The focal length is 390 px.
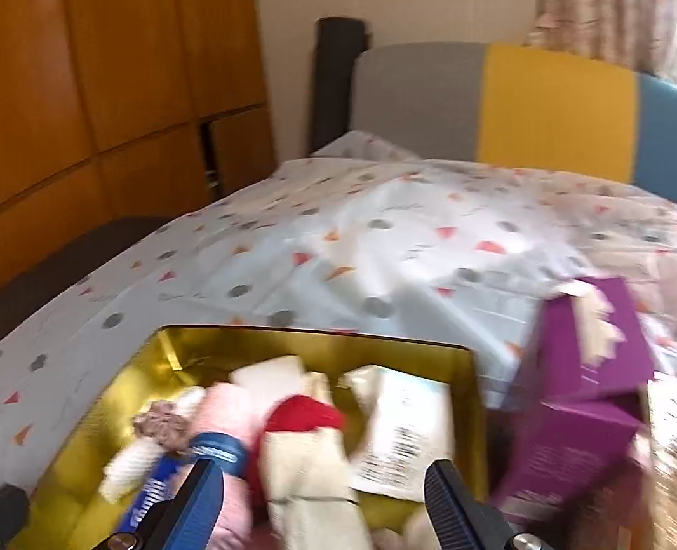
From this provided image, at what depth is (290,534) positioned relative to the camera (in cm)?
14.6

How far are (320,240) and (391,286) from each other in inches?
6.35

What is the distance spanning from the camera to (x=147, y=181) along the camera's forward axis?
108.5cm

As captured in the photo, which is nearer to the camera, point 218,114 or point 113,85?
point 113,85

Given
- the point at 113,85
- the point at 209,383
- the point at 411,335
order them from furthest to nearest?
1. the point at 113,85
2. the point at 411,335
3. the point at 209,383

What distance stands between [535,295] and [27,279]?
0.94m

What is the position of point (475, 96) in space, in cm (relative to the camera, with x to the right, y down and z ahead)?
(33.8, -46.3, 86.5)

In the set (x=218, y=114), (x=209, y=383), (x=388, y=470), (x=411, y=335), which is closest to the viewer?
(x=388, y=470)

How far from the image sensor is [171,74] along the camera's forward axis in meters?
1.06

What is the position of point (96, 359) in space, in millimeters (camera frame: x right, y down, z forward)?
(-283, 85, 384)

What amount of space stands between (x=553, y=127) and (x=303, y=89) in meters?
0.94

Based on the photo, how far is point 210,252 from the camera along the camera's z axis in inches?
22.08

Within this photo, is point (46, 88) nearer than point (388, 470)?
No

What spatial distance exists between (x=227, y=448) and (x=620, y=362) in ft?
0.70

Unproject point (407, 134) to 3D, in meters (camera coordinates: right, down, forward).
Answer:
(0.182, -0.382, 0.987)

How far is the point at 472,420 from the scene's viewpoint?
23.6 centimetres

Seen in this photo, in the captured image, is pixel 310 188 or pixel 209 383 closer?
pixel 209 383

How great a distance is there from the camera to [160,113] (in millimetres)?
1067

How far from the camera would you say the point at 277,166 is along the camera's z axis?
62.90 inches

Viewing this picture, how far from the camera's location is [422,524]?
17.6 cm

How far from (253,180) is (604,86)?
1234 mm

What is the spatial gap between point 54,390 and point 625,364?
503 millimetres

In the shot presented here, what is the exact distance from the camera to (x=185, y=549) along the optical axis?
0.07 m
